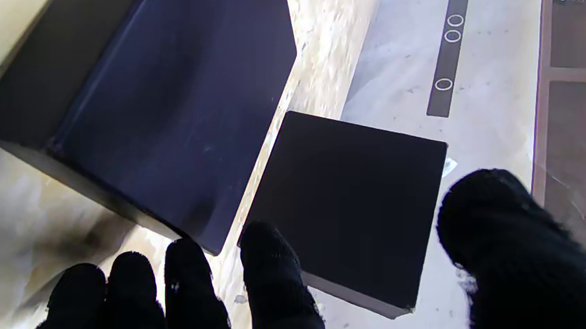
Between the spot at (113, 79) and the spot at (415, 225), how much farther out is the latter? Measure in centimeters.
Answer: It's 24.7 centimeters farther away.
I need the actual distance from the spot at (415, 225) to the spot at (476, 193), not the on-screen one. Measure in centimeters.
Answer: Around 25.8 centimeters, point to point.
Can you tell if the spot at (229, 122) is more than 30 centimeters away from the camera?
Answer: no
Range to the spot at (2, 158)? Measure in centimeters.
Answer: Roughly 10.6 centimeters from the viewpoint.
